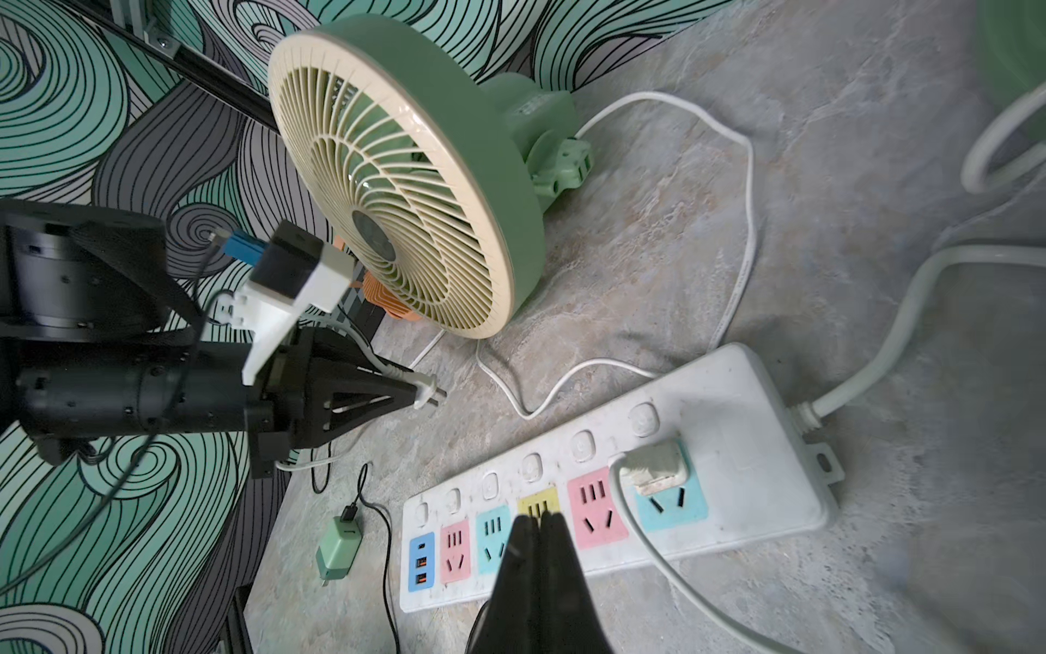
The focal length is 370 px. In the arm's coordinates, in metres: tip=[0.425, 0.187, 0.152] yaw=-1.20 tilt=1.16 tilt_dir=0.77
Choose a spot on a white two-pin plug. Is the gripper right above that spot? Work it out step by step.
White two-pin plug: at (425, 392)
Spot straight below the gripper: (695, 546)
Offset right in the picture ~ -0.202 m
Offset up in the picture ~ 0.111 m
Picture right, in the arm's axes = (cos(yaw), sin(yaw)) = (cos(-1.20), sin(-1.20)) = (0.362, -0.932)
Picture up, in the arm's axes = (-sin(yaw), cos(yaw)) = (0.932, 0.362)
Move = offset right * picture right + offset up * picture up = -0.202 * (0.362, -0.932) + 0.111 * (0.932, 0.362) = (0.030, 0.228) m
Target = tip + move = (0.425, 0.187) + (0.030, 0.228) = (0.455, 0.415) m
Length of the move = sqrt(0.030**2 + 0.228**2) = 0.230 m
Lined up (within 0.02 m)? 0.230 >= 0.02, so no
